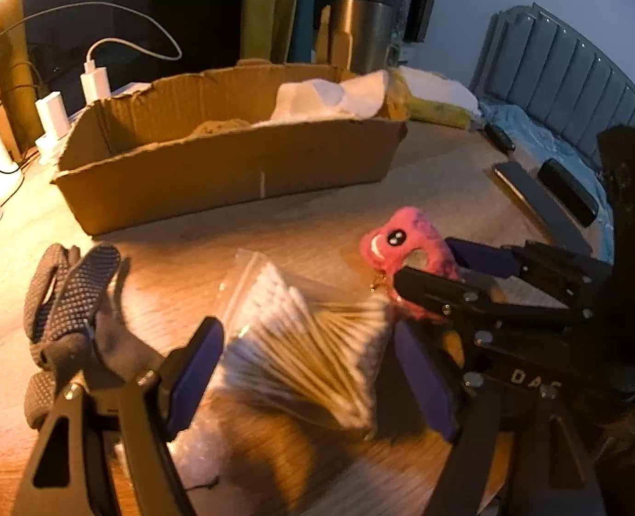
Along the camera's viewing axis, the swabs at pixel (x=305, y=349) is twelve centimetres out.
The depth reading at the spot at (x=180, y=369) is eight centimetres.
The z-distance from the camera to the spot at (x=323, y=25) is thirty centimetres.
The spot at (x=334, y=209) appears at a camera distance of twenty-one centimetres.
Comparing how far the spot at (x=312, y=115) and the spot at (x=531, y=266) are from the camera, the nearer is the spot at (x=531, y=266).
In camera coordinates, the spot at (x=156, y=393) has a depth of seven centimetres.
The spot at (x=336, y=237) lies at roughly twenty centimetres from the camera.
